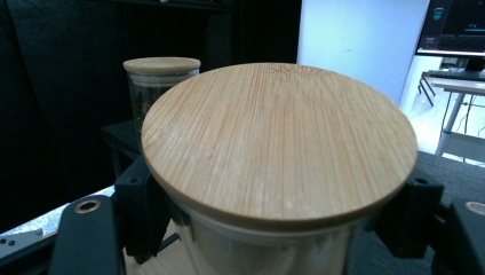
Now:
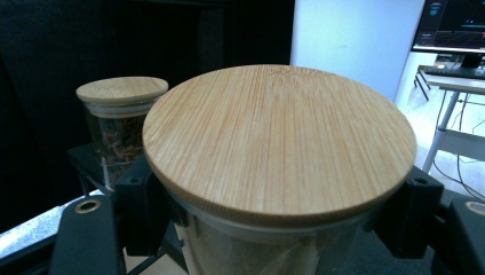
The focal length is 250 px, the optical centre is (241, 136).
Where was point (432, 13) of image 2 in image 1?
[436, 17]
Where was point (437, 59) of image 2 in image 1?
[441, 65]
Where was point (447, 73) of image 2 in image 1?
[452, 76]
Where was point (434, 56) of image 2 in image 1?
[438, 60]
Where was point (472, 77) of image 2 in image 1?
[477, 79]
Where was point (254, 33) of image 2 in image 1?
[261, 37]
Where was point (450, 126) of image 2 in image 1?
[455, 129]
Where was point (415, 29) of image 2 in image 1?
[419, 33]
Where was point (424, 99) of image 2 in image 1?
[429, 104]
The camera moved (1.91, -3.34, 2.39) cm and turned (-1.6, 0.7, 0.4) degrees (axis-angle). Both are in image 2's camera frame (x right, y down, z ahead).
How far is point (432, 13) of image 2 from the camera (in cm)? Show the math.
Same point in image 1: (436, 17)
Lens distortion: small
With the camera's turn undone = (436, 17) rotated by (1.6, -0.7, -0.4) degrees = (433, 8)
Parallax in y = 8 - 13 = -5 px, too small to triangulate
Depth ≈ 131.5 cm
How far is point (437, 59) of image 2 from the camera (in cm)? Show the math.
Same point in image 1: (441, 65)
Lens distortion: small
With the camera's turn undone = (441, 65) rotated by (1.6, -0.7, -0.4) degrees = (437, 57)
Parallax in y = 57 - 59 = -2 px, too small to triangulate
Depth ≈ 146.7 cm
